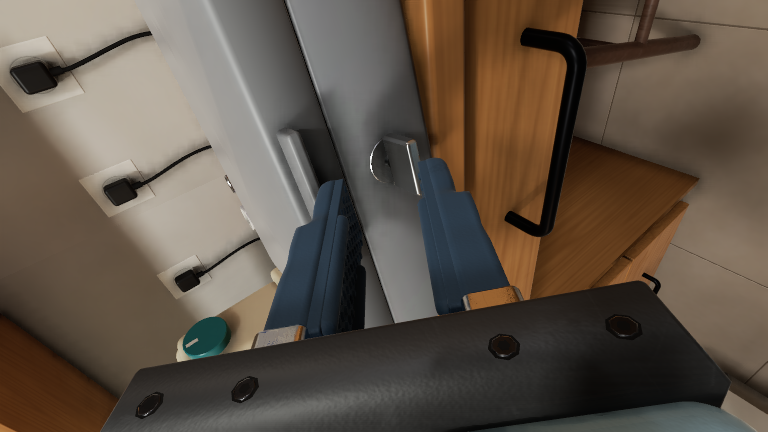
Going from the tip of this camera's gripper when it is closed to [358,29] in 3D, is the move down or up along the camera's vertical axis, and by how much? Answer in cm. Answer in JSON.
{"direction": "up", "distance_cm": 7.0}

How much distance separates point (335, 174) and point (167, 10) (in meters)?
0.11

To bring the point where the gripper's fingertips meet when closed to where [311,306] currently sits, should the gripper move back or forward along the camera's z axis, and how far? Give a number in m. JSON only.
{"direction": "back", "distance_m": 0.062}

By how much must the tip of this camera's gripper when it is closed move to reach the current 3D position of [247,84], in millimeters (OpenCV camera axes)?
(-52, -42, -15)

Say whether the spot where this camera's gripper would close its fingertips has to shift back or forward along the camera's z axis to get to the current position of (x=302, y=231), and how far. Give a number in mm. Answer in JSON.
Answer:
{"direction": "back", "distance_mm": 33}

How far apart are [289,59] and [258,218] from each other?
157mm

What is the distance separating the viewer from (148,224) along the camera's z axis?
716 mm

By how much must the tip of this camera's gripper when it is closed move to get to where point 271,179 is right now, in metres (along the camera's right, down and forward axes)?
(-0.052, -0.010, 0.017)

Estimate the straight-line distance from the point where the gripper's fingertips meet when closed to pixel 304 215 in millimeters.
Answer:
41

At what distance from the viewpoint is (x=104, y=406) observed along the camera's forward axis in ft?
2.54

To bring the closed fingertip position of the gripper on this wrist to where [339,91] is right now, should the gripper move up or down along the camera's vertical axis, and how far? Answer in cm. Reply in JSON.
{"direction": "up", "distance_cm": 4.6}

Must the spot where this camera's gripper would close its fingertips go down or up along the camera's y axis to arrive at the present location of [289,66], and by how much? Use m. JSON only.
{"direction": "up", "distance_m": 0.051}

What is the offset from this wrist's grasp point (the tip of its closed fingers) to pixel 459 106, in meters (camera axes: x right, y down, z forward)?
(0.038, -0.050, 0.043)

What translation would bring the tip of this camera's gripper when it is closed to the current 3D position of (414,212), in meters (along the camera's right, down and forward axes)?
(0.015, 0.005, 0.055)

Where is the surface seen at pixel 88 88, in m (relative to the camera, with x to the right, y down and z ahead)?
(-0.447, -0.193, 0.571)

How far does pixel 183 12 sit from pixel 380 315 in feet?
0.57

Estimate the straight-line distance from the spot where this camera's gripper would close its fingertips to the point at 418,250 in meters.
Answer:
0.07

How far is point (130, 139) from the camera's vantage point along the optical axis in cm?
63.5

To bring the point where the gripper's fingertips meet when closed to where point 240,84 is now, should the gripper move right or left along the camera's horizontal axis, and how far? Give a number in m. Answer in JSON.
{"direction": "left", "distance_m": 0.054}

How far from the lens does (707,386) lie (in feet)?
0.15
